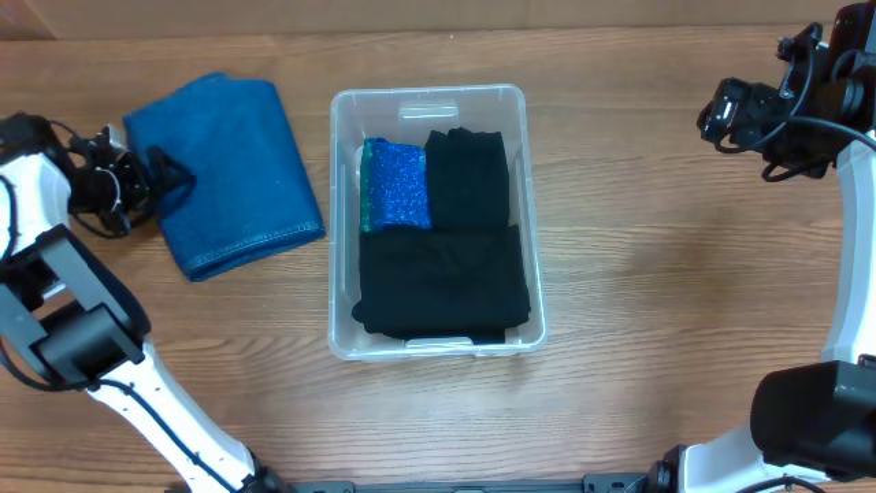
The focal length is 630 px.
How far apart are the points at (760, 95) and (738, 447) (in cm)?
34.7
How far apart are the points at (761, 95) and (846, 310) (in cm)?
27.5
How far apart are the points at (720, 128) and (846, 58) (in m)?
0.138
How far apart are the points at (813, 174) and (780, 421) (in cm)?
32.9
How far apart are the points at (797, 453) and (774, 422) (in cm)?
2.6
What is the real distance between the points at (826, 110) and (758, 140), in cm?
13.7
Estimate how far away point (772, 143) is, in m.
0.630
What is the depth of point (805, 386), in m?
0.440
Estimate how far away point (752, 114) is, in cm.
63.6
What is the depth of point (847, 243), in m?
0.472
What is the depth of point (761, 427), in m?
0.491
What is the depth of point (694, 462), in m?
0.656
